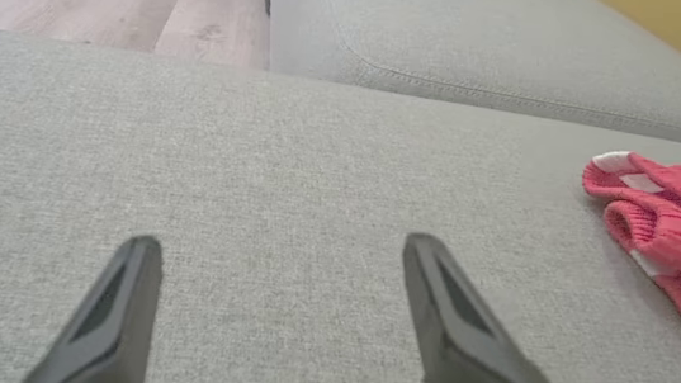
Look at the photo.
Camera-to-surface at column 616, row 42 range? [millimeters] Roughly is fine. 819 millimetres
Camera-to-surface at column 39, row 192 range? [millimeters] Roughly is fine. 244 millimetres
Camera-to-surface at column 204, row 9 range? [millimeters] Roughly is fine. 1780 millimetres
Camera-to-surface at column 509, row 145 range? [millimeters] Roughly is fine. 397 millimetres
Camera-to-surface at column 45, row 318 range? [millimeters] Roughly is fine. 192 millimetres
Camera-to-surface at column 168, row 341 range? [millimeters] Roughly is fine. 197 millimetres
